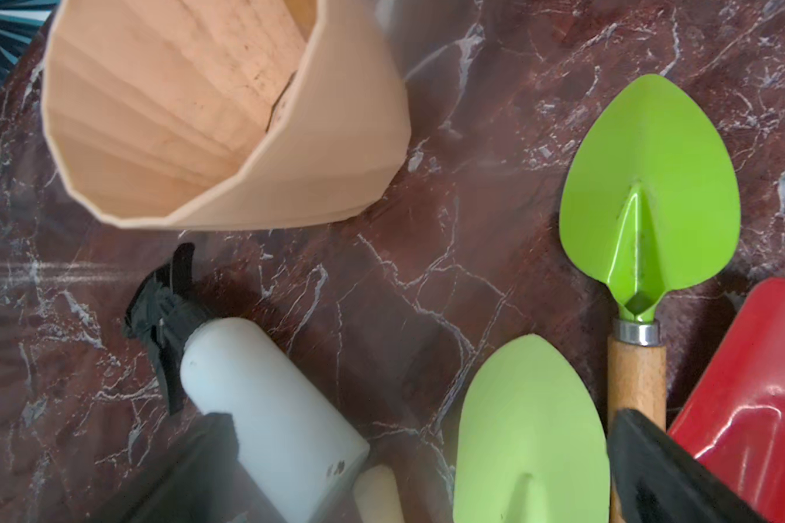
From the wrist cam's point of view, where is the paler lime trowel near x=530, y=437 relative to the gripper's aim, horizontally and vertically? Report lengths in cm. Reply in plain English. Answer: 5.4cm right and 9.5cm down, roughly.
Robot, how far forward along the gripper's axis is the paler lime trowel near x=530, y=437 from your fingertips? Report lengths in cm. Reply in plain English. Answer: Still 6.1cm.
